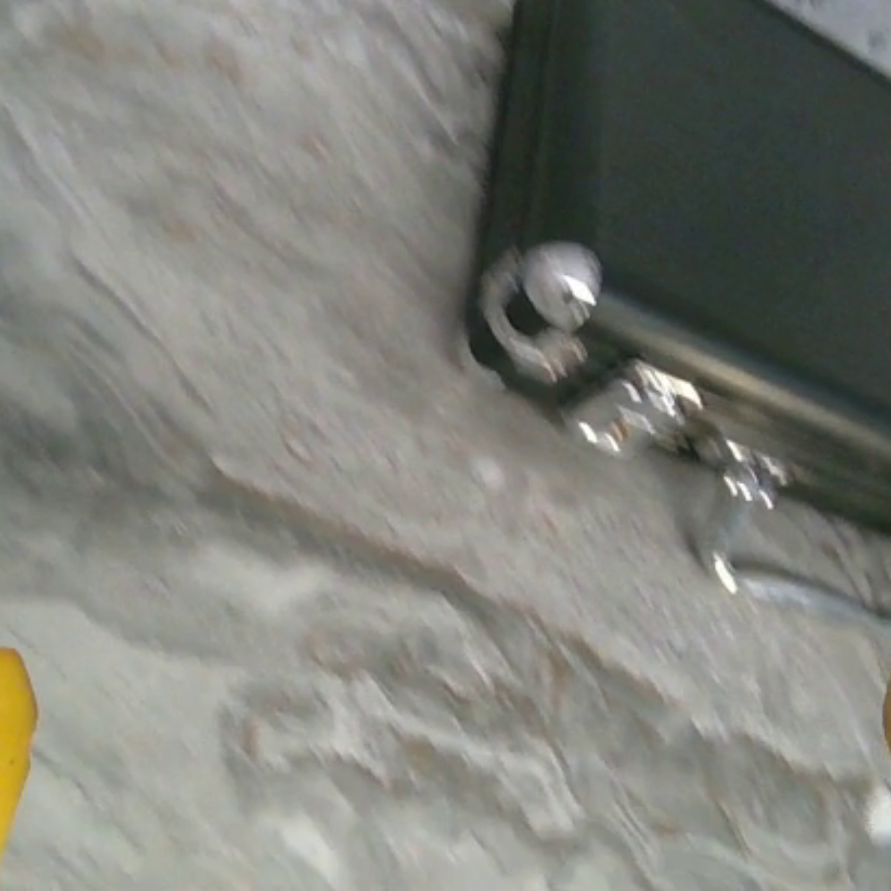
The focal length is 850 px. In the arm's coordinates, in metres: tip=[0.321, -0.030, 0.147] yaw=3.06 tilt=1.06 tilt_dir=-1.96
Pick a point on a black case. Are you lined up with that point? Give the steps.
Black case: pixel (861, 295)
Spot straight below the gripper: (188, 785)
Error right in the picture ≈ 0.192 m
Error up in the picture ≈ 0.154 m
Picture right, in the arm's axes = (cos(yaw), sin(yaw)) = (cos(3.06), sin(3.06)) = (-0.997, 0.082)
Picture up, in the arm's axes = (-sin(yaw), cos(yaw)) = (-0.082, -0.997)
Move = error right × picture right + error up × picture up = 0.192 × (-0.997, 0.082) + 0.154 × (-0.082, -0.997) = (-0.204, -0.138) m
Goal = tip + move = (0.321, -0.030) + (-0.204, -0.138) = (0.117, -0.168) m
Length of the move = √((-0.204)² + (-0.138)²) = 0.246 m
Lined up (within 0.02 m)? 0.246 ≥ 0.02, so no
